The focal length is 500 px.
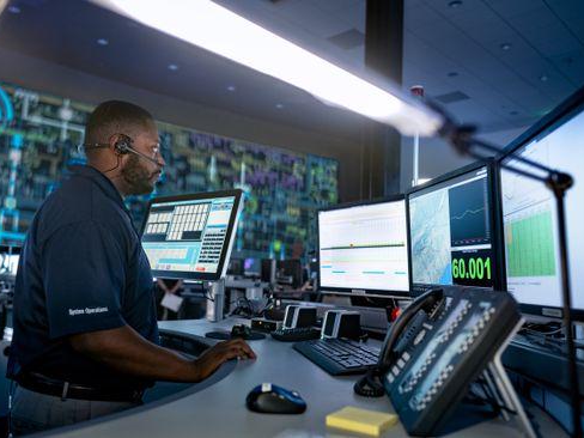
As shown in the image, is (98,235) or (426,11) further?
(426,11)

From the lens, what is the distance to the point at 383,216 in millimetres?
1706

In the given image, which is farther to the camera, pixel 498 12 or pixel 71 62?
pixel 71 62

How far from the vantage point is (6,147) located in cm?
548

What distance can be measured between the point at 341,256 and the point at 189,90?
5503mm

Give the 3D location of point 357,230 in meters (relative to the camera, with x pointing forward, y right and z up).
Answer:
(1.80, 0.23, -0.04)

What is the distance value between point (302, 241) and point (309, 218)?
1.54ft

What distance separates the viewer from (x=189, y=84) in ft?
21.6

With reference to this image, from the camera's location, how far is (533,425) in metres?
0.67

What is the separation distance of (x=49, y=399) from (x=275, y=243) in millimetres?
7053

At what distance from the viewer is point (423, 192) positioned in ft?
4.86

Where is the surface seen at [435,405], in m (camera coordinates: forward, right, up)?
(0.62, 0.17, -0.23)

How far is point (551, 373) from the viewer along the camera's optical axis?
79 centimetres

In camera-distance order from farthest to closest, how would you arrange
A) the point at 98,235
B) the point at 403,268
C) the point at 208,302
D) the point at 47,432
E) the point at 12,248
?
1. the point at 12,248
2. the point at 208,302
3. the point at 403,268
4. the point at 98,235
5. the point at 47,432

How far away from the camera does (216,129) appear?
295 inches

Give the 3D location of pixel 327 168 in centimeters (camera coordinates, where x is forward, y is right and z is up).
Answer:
(909, 63, 92)

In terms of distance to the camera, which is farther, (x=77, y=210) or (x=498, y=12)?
(x=498, y=12)

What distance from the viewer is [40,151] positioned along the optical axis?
5.73 m

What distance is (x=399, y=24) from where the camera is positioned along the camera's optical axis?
3386 mm

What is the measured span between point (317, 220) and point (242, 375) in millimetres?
1099

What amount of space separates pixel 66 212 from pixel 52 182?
530 centimetres

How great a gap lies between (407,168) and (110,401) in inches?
256

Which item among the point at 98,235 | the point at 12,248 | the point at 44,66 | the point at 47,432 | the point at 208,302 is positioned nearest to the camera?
the point at 47,432
